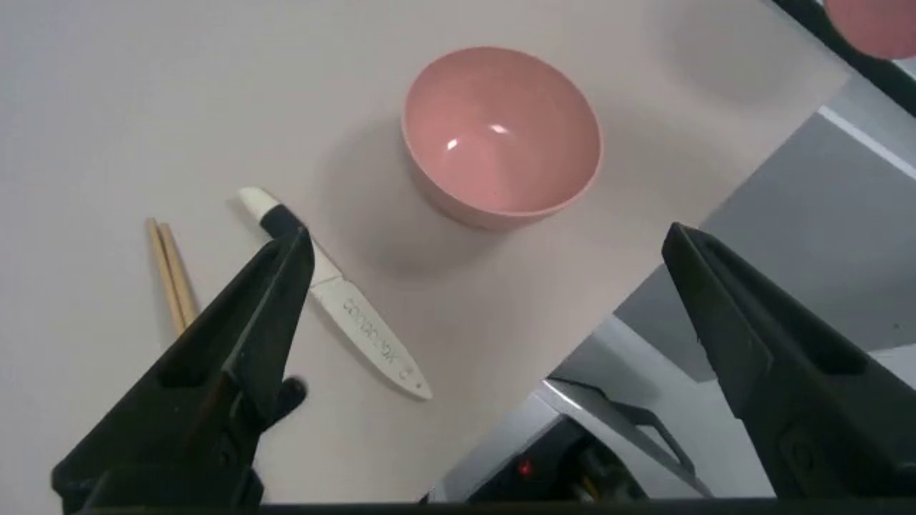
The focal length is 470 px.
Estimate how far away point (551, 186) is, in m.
0.36
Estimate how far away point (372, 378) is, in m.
0.31
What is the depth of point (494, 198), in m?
0.38
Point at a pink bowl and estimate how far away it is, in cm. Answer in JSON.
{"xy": [501, 129], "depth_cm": 38.4}
